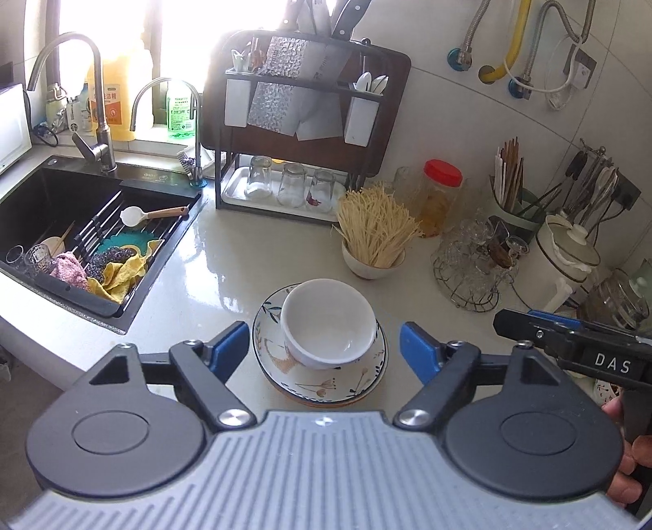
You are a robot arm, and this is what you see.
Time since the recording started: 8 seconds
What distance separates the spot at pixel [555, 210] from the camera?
The spot at pixel [555, 210] has a depth from the camera of 65.5 cm.

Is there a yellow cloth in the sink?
Yes, there is.

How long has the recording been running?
8 seconds

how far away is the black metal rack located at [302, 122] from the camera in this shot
Along the camera's viewing axis, the black metal rack located at [302, 122] is 52.4 cm out.

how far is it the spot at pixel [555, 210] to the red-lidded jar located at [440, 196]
From the spot at pixel [555, 210] to the red-lidded jar located at [440, 196] it is 37.2 cm.

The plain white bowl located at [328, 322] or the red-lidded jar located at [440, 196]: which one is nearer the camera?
Between the red-lidded jar located at [440, 196] and the plain white bowl located at [328, 322], the nearer to the camera turns out to be the plain white bowl.

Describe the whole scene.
A gripper with two dark jaws and blue tips reaches over a pale kitchen counter, where crockery, glasses, jars and utensils are set out. On the left is a black sink with cloths and a spoon in it, below a bright window with bottles on the sill. White tiles and some pipes are on the wall behind.

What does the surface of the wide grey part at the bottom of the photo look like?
It has straight parallel ridges running along it.

